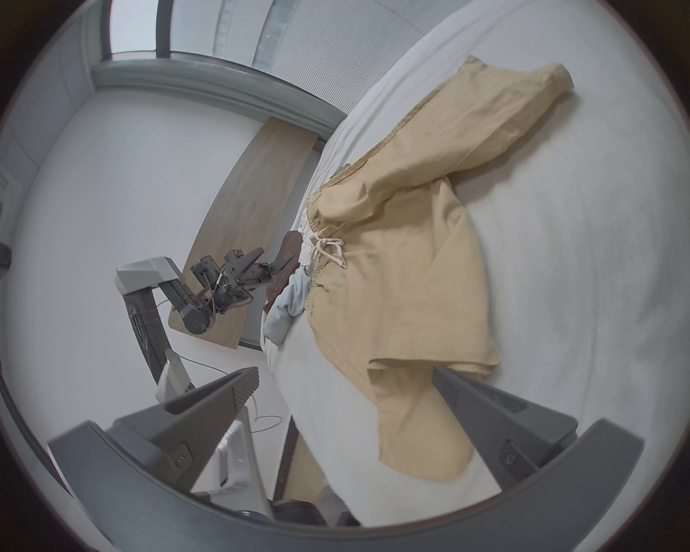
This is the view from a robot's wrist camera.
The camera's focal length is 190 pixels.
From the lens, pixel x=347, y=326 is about 26.0 cm away.
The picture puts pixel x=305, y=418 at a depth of 27.3 cm.
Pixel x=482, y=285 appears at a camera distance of 10.5 cm.
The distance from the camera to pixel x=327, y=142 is 112.3 cm.
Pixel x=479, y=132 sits 10.9 cm from the camera.
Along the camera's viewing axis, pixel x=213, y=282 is 34.5 cm out.
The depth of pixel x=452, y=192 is 14.7 cm.
